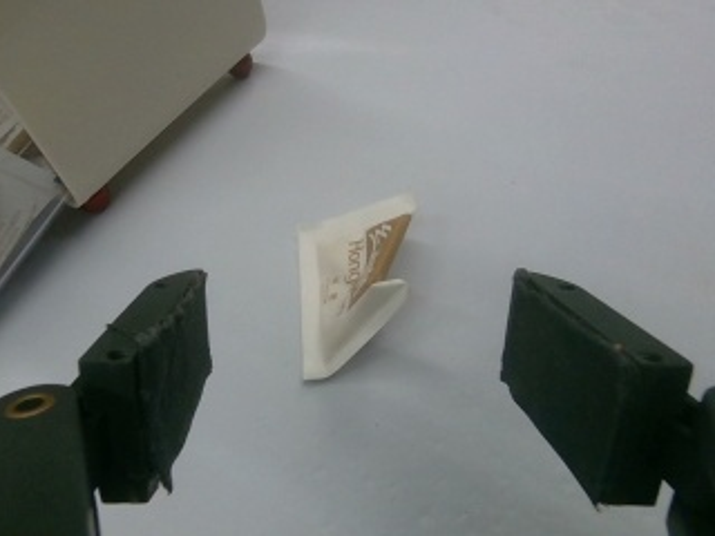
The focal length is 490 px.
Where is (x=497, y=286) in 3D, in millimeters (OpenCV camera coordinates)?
(50, 7, 181)

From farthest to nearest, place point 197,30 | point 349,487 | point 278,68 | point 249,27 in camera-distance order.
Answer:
point 278,68 → point 249,27 → point 197,30 → point 349,487

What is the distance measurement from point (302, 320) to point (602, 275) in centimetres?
10.9

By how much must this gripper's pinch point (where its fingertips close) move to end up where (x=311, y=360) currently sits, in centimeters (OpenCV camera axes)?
(-1.4, 2.3, 5.4)

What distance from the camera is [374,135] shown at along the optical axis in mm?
242

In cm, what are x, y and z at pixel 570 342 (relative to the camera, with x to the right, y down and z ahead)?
(3.5, 1.2, 8.3)

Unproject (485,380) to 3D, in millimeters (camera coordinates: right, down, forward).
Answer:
(41, 36, 159)

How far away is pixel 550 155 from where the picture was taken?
0.223 m

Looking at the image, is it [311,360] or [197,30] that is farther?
[197,30]

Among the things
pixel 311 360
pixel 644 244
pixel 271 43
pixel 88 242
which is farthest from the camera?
pixel 271 43

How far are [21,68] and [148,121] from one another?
0.209 ft

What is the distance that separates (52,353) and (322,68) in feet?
0.692

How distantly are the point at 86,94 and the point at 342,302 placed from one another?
0.137m

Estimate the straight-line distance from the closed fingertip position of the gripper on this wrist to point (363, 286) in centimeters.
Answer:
4.7

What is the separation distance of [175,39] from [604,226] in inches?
8.06

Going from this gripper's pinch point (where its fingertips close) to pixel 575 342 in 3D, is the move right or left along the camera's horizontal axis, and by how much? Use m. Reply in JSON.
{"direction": "right", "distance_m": 0.037}

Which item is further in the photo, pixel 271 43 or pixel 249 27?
pixel 271 43

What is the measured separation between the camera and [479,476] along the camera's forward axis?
0.142 meters

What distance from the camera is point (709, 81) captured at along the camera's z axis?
0.811ft

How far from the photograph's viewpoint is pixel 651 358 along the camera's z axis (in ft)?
0.239

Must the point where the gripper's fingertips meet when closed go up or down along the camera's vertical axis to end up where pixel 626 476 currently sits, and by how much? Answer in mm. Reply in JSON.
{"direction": "down", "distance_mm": 22}

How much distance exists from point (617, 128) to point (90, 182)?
0.238m

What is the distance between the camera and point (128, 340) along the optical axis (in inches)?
2.75

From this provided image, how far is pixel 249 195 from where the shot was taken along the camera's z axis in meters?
0.223

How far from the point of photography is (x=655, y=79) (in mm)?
251

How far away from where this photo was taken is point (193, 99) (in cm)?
24.4

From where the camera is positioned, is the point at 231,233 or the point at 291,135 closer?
the point at 231,233
